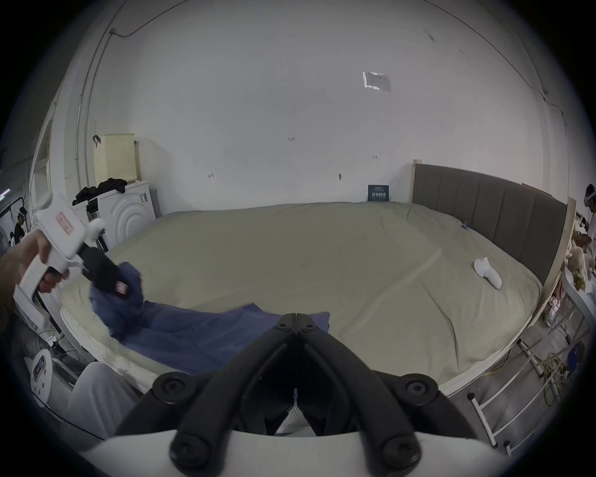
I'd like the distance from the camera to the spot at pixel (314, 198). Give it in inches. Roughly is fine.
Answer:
50
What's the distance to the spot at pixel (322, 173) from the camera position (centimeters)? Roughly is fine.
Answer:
120
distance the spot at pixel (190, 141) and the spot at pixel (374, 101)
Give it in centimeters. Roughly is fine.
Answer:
144
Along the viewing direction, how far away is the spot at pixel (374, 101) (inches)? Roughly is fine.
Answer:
38
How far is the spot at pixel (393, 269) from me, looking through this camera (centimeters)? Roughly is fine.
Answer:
45
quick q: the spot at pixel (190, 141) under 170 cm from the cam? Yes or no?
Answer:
Yes.
